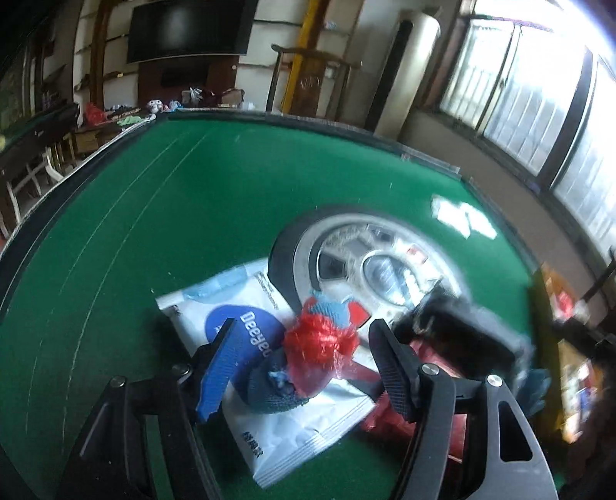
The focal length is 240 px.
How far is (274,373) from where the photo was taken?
10.3 centimetres

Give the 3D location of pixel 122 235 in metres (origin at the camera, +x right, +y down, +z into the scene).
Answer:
(-0.169, -0.024, 0.172)

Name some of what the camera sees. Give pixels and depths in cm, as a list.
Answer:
- red-and-blue knitted toy (320, 346): 10.2 cm
- white pouch (293, 427): 10.0 cm

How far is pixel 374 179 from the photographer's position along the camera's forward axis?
14.29 inches

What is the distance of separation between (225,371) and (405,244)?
23.8cm

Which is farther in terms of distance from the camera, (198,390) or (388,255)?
(388,255)

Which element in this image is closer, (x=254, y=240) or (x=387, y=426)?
(x=387, y=426)

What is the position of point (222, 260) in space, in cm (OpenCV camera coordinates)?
(-6.6, 0.0, 18.4)

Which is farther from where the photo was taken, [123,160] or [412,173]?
[412,173]

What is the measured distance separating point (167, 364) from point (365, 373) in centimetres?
12.8

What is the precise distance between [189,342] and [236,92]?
94.60 inches

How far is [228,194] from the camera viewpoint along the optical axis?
244mm

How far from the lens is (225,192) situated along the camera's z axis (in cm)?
24.6

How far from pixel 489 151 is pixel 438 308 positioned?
58.60 inches

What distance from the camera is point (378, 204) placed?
0.308 m

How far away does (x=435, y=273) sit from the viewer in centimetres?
23.8

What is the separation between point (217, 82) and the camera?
1713 mm

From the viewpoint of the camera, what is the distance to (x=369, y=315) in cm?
17.8
